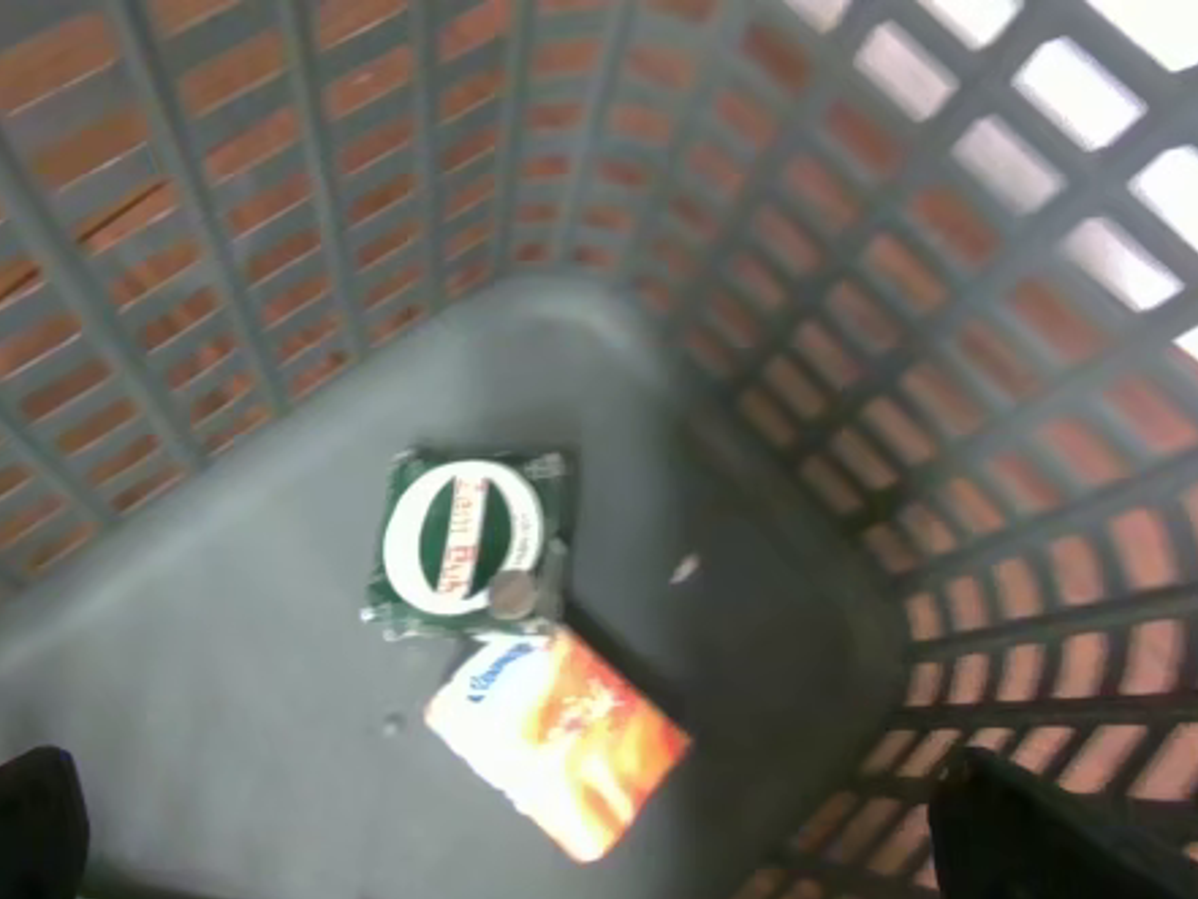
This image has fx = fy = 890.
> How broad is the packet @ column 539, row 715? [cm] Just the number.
7.2
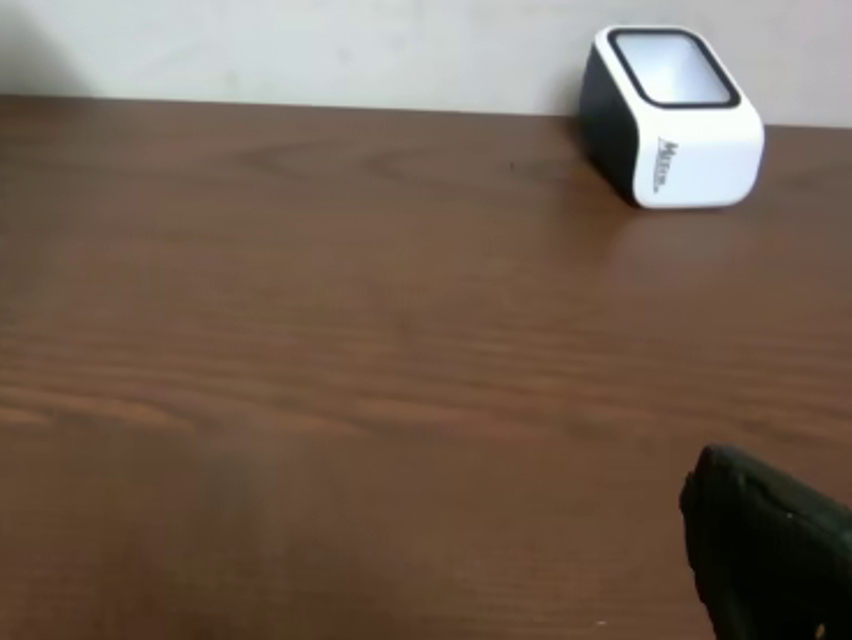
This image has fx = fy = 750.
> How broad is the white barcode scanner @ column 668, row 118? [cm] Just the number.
11.3
